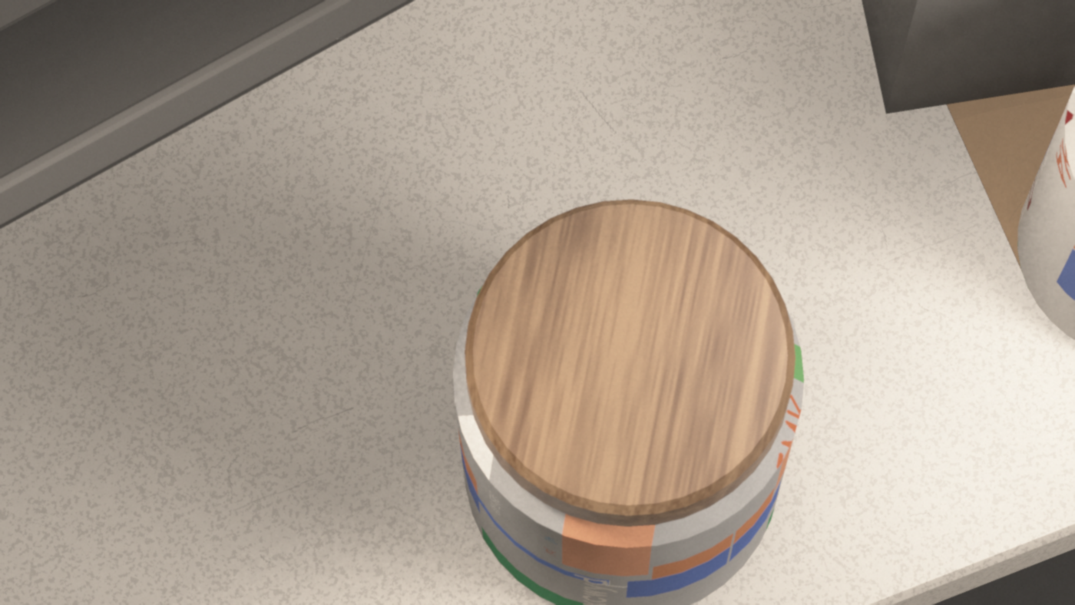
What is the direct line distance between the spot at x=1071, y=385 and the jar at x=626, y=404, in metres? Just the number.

0.170

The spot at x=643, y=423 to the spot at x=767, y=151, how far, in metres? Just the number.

0.160

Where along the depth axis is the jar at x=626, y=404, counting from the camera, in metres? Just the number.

0.702

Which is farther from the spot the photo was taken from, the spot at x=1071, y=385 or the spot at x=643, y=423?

spot at x=1071, y=385

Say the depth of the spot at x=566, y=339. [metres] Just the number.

0.707

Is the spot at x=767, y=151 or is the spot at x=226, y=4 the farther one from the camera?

spot at x=767, y=151

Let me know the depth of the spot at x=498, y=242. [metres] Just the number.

0.830

